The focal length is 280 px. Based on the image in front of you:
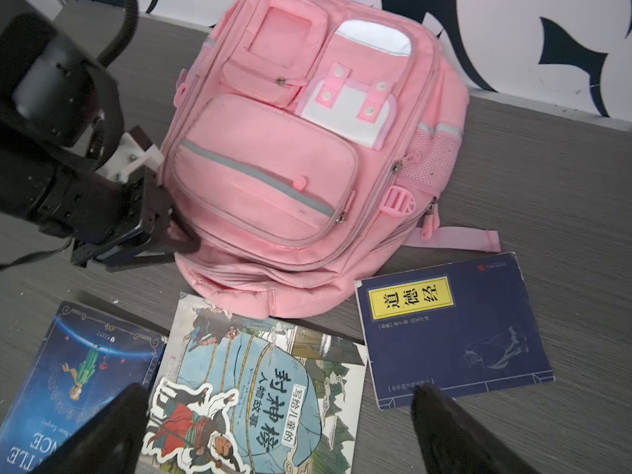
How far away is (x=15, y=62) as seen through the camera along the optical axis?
0.474ft

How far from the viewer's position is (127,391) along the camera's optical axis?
0.08 metres

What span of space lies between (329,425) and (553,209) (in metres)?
0.36

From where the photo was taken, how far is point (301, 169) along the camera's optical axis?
1.025 feet

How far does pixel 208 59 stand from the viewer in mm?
367

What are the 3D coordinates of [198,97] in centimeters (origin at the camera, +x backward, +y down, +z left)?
(-35.3, -17.3, 15.7)

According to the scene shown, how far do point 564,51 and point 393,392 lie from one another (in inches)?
18.05

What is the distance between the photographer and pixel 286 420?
298 millimetres

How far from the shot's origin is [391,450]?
29.3 centimetres

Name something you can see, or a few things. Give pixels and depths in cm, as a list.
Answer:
- illustrated book [260, 364]: 31.4 cm
- navy book [456, 331]: 31.0 cm

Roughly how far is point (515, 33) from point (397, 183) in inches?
10.31

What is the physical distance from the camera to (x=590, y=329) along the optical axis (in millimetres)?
330

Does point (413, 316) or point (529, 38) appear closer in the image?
point (413, 316)

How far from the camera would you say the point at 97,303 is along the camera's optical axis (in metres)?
0.34

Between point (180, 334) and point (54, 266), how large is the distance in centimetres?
21.9

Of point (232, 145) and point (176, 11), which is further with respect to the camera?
point (176, 11)

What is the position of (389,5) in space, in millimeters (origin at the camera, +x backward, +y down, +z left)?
(-408, -310, -103)

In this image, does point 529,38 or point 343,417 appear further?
point 529,38
